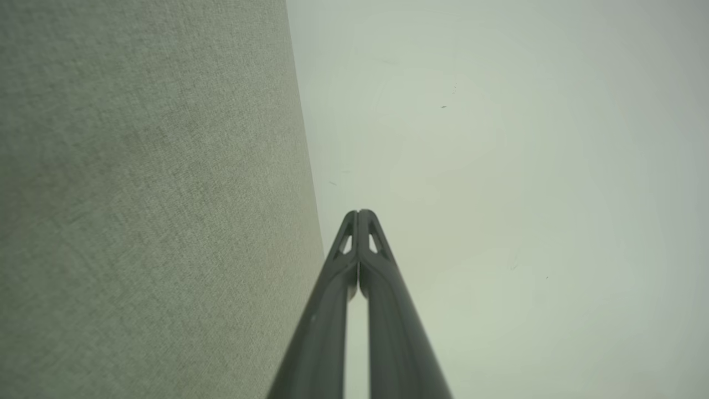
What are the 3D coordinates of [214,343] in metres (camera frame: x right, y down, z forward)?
(-0.116, 0.109, 0.218)

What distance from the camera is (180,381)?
0.181m

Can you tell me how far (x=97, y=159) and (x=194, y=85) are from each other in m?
0.091

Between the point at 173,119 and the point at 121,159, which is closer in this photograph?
the point at 121,159

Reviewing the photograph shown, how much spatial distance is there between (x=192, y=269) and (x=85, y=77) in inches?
5.08

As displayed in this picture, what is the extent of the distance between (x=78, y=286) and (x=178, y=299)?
6.5 centimetres

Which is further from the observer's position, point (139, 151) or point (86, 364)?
point (139, 151)

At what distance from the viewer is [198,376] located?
7.81 inches

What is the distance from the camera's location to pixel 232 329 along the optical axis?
9.41 inches

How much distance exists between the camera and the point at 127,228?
0.143 meters

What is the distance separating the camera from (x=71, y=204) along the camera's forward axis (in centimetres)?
11.6

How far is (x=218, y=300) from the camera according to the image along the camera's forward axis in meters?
0.221

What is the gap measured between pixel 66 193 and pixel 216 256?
0.116 metres

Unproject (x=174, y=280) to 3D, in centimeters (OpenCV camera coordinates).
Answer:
(-12.1, 4.6, 17.6)

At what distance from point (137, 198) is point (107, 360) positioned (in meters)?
0.087

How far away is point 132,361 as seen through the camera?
0.147m

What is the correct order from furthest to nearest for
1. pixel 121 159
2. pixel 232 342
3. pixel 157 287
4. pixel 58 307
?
pixel 232 342, pixel 157 287, pixel 121 159, pixel 58 307

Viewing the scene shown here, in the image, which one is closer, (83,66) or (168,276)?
(83,66)

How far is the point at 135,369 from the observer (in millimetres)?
148

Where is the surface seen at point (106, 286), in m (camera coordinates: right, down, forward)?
(-0.128, 0.039, 0.132)

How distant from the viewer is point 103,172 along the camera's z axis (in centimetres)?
13.0

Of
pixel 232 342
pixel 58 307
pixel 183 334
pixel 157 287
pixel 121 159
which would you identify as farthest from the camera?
pixel 232 342

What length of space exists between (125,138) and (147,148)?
0.048 feet
